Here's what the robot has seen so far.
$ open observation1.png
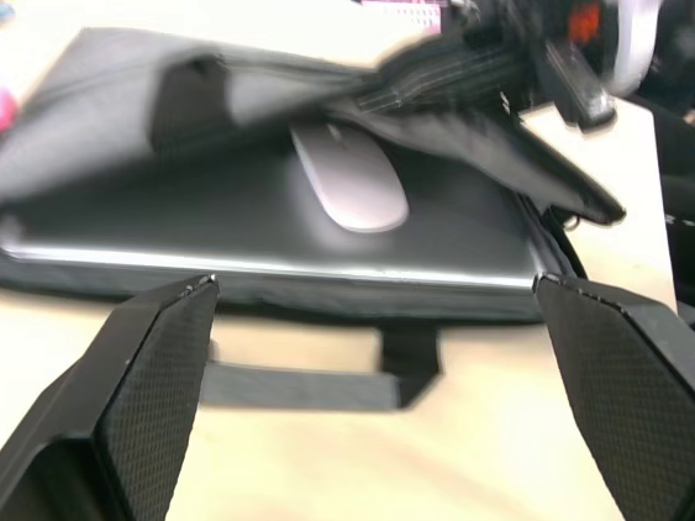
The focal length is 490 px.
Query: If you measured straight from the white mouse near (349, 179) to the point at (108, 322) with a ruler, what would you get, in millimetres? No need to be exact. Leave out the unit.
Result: 206
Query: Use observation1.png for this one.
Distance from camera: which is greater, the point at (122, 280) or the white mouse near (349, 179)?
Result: white mouse near (349, 179)
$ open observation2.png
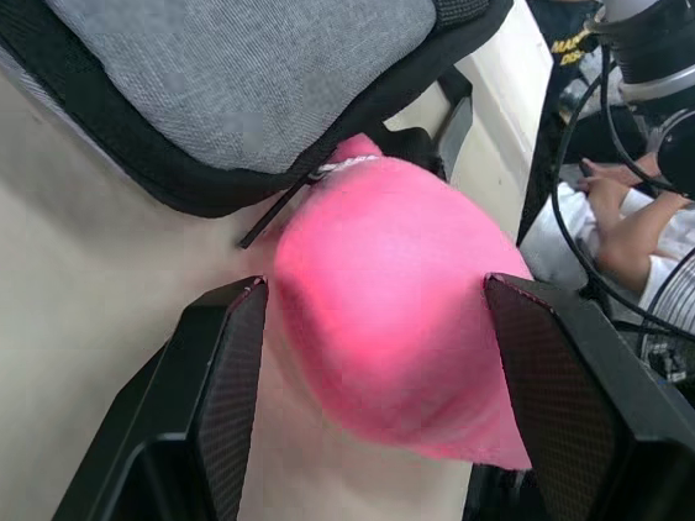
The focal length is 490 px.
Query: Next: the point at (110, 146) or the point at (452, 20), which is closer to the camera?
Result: point at (110, 146)
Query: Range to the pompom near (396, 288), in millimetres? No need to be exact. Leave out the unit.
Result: 97
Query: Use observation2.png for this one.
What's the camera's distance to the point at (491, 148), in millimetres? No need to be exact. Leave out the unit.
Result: 301
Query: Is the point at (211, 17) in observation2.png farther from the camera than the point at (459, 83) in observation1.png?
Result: No
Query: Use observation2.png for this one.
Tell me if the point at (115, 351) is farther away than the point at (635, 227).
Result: No
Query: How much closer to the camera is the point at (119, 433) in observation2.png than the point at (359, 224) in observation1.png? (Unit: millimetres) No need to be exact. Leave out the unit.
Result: 192
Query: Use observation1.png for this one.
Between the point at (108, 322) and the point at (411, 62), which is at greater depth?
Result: point at (411, 62)
